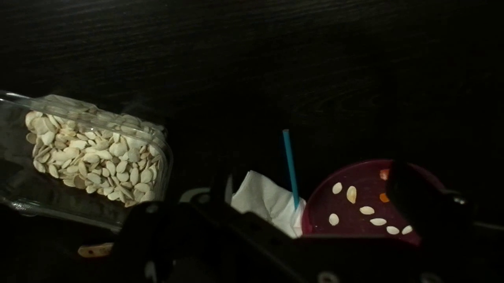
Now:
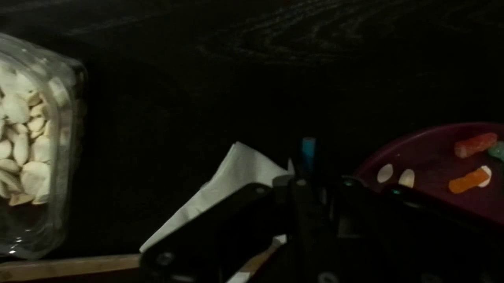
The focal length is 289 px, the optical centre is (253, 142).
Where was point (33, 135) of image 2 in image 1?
[140, 168]
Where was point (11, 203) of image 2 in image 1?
[125, 205]
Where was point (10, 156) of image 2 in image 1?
[128, 180]
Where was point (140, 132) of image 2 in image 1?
[194, 164]
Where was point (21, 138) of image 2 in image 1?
[134, 170]
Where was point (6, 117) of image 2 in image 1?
[128, 159]
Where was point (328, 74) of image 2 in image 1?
[305, 131]
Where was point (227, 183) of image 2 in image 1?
[246, 194]
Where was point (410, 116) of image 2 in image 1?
[358, 154]
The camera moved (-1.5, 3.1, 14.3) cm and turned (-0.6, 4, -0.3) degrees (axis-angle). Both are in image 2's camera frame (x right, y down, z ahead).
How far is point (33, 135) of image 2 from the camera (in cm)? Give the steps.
Match in image 1: (140, 168)
Lens distortion: small
Without the rotation = (140, 168) rotated by (0.6, -4, 0.3) degrees = (116, 165)
Shift in x = 116 - 33 = 83 px
Pixels from centre = 116 - 253 = -137 px
Depth = (focal length * move right - pixels from centre * move ahead) / shift = (289 * (-1.5) - (-137) * 14.3) / 83 = (-433.5 - (-1959.1)) / 83 = 1525.6 / 83 = 18.4 cm
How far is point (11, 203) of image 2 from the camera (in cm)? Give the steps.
Match in image 1: (125, 205)
Lens distortion: small
Without the rotation = (125, 205) rotated by (0.6, -4, 0.3) degrees = (100, 203)
Shift in x = 100 - 11 = 89 px
Pixels from centre = 100 - 253 = -153 px
Depth = (focal length * move right - pixels from centre * move ahead) / shift = (289 * (-1.5) - (-153) * 14.3) / 89 = (-433.5 - (-2187.9)) / 89 = 1754.4 / 89 = 19.7 cm
